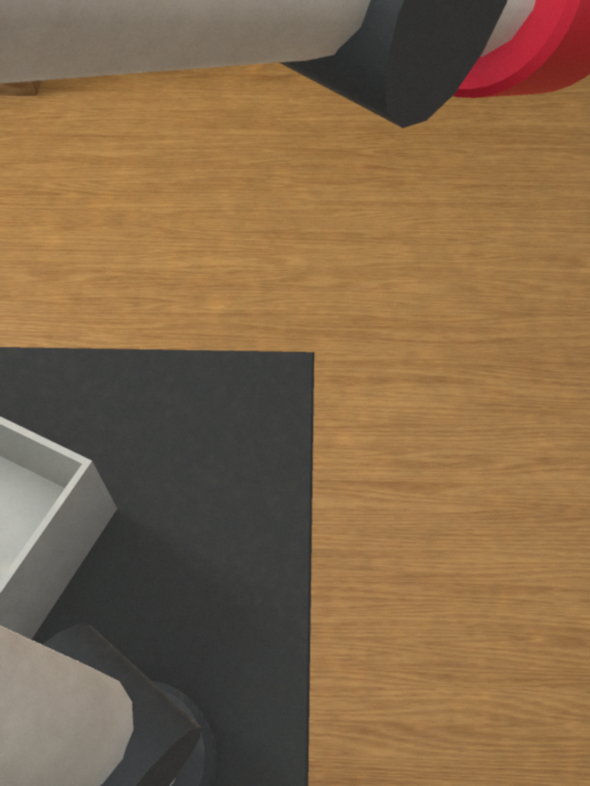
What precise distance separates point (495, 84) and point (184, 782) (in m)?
0.370

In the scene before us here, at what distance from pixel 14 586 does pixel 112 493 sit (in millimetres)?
110

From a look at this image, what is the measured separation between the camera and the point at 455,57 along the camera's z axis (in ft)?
0.711

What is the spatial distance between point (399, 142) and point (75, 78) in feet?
2.992

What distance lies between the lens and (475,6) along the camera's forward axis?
0.208 meters

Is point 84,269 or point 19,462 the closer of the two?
point 19,462

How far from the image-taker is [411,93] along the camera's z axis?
0.679 ft

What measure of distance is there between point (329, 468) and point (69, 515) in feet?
3.703

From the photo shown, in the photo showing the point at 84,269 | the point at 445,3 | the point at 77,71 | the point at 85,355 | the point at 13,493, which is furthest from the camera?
the point at 84,269

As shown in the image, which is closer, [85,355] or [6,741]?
[6,741]

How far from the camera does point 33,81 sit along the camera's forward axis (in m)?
2.114

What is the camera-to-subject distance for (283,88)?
7.074ft

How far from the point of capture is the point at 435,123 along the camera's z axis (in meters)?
2.083

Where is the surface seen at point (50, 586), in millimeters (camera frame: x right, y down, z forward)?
(-151, 119, 488)

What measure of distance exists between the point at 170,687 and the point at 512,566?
1.144 m

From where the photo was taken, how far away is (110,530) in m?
0.530

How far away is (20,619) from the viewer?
46.8 cm

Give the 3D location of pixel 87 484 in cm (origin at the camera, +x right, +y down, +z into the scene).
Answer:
(-12.6, 5.6, 48.0)

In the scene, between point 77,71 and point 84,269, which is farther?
point 84,269

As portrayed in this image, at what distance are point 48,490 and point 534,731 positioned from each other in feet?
3.603

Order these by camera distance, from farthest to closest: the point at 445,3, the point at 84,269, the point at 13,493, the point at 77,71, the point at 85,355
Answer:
the point at 84,269
the point at 85,355
the point at 13,493
the point at 445,3
the point at 77,71

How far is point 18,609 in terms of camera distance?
1.511 ft

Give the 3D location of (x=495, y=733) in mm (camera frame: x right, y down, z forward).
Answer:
(336, 573, 1332)
